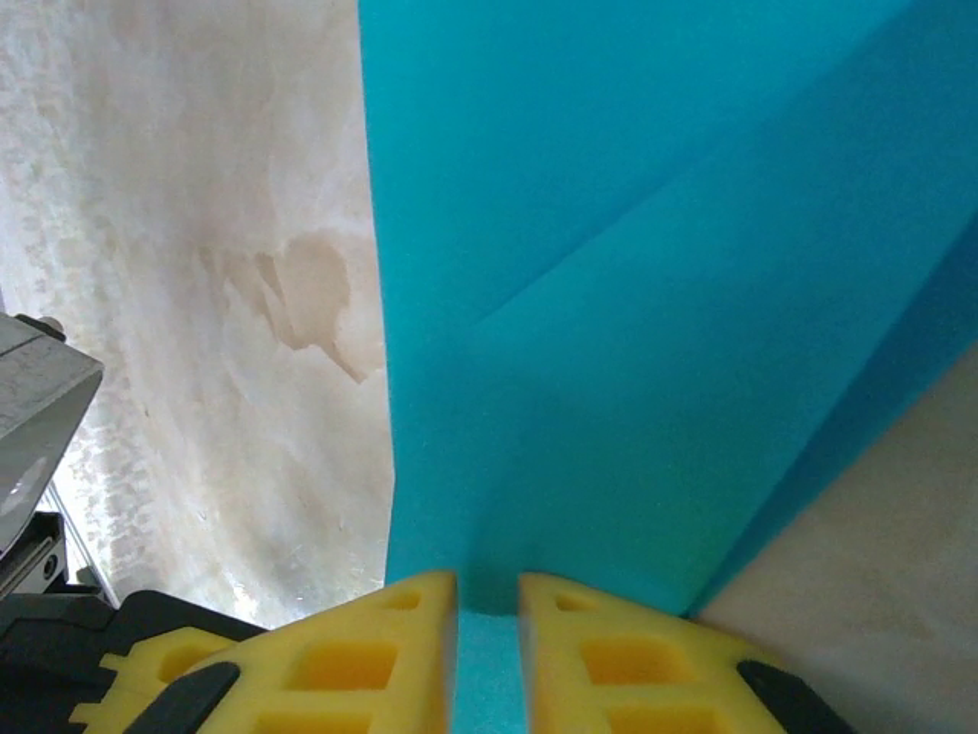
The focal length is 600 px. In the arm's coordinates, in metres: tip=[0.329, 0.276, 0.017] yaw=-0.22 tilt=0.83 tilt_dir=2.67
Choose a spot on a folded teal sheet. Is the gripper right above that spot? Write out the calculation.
Folded teal sheet: at (612, 306)
Where the gripper would land: (493, 600)
Error right in the image: about 0.018 m
Error up in the image: about 0.047 m
Image right, in the arm's axes = (cos(yaw), sin(yaw)) = (cos(-0.22), sin(-0.22)) = (0.976, -0.218)
Image up, in the arm's axes = (-sin(yaw), cos(yaw)) = (0.218, 0.976)
Move = error right * image right + error up * image up = 0.018 * (0.976, -0.218) + 0.047 * (0.218, 0.976) = (0.028, 0.042) m
New position = tip + move = (0.329, 0.276) + (0.028, 0.042) = (0.357, 0.318) m
Length of the move = sqrt(0.028^2 + 0.042^2) = 0.050 m
Lined up (within 0.02 m)? 0.050 >= 0.02, so no
